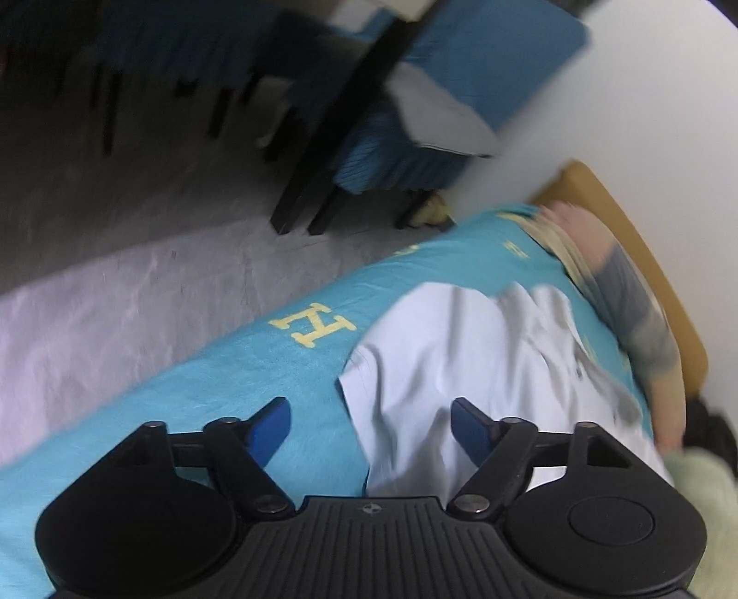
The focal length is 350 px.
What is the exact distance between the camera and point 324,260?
34.06 inches

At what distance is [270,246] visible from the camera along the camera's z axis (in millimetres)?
799

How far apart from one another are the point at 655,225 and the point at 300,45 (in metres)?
1.15

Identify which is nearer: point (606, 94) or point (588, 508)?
point (588, 508)

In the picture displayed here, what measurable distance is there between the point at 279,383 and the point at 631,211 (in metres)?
1.09

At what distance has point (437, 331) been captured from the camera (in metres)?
0.25

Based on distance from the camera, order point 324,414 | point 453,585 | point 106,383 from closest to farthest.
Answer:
1. point 453,585
2. point 324,414
3. point 106,383

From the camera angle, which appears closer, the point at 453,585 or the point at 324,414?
the point at 453,585

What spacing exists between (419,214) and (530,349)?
2.844 ft

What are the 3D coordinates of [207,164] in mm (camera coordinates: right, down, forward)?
(-448, -425, 799)

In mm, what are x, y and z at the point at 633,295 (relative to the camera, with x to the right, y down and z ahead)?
(525, -49, 548)

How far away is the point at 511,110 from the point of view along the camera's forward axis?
0.73 m

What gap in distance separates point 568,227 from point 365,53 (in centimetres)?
49.3

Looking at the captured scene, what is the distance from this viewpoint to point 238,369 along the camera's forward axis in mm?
185

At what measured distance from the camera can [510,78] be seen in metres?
0.70

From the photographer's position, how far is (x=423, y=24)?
1.367ft

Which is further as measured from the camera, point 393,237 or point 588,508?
point 393,237

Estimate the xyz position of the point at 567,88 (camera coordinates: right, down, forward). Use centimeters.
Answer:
(60.8, -72.1, 76.6)

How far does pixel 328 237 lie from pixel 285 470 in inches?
32.06

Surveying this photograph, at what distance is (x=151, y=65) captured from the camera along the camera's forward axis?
0.47 meters

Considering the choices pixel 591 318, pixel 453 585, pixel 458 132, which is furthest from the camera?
pixel 458 132

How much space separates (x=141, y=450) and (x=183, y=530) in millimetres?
42

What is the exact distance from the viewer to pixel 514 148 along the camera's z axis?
95.0 cm
